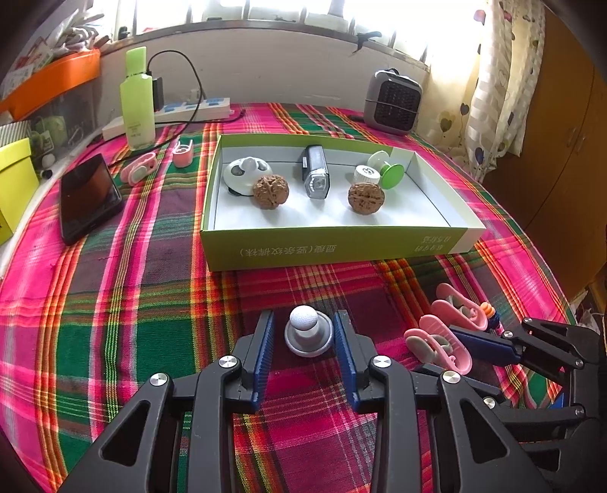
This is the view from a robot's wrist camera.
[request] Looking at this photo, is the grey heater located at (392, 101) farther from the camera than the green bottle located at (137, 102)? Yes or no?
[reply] yes
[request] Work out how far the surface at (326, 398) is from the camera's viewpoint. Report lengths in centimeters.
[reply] Estimated at 10.5 cm.
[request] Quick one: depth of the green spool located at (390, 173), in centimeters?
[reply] 22.4 cm.
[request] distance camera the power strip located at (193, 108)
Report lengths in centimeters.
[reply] Its depth is about 31.0 cm.
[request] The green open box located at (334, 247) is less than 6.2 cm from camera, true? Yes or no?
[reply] no
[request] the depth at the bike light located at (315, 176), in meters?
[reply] Looks like 0.189 m.
